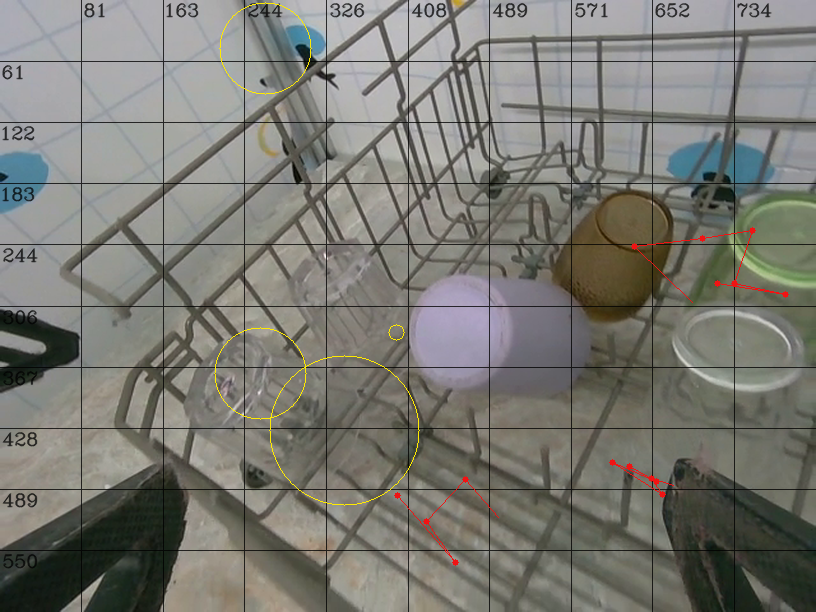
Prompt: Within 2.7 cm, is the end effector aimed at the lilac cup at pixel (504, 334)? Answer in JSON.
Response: {"estimate": false}

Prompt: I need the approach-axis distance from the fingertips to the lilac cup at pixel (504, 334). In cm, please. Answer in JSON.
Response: {"estimate_cm": 14.6}

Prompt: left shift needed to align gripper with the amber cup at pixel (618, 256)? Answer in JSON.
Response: {"estimate": false}

